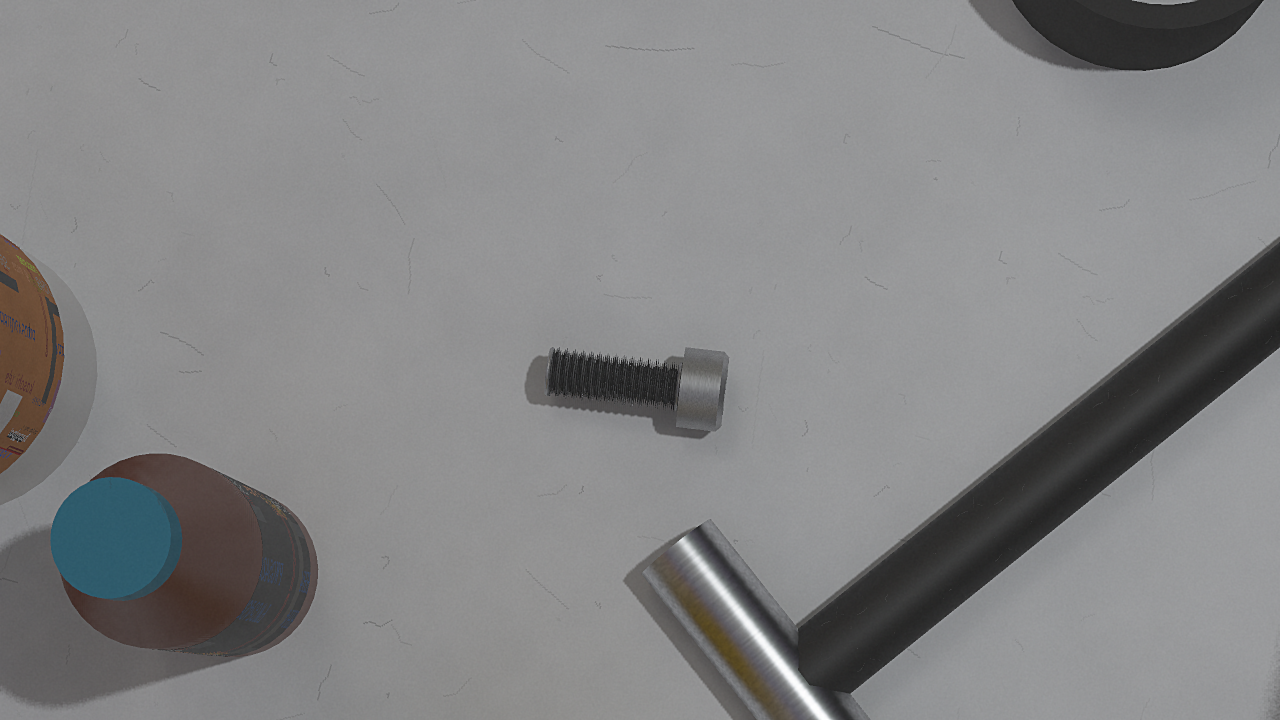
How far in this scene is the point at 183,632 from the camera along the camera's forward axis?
639 millimetres

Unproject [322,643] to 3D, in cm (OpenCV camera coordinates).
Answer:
(-9.8, 8.8, 75.3)

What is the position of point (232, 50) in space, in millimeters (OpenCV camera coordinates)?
(-131, -99, 781)

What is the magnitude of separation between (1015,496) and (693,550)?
3.85 inches

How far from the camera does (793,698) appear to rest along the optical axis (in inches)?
28.37

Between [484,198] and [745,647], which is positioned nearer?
[745,647]

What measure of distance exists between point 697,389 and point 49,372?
0.631 feet

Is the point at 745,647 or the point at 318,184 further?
the point at 318,184

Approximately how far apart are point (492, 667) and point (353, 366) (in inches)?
4.10

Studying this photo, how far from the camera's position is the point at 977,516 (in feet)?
2.391

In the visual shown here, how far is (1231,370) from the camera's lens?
73.5 centimetres

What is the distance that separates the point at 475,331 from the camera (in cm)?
76.6

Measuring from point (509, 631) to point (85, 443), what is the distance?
0.146 metres

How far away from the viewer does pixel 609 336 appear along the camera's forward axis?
0.764 meters

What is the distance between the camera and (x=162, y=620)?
2.069 feet

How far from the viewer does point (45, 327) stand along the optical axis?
0.709m

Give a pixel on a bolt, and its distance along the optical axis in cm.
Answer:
[648, 383], 74.4 cm
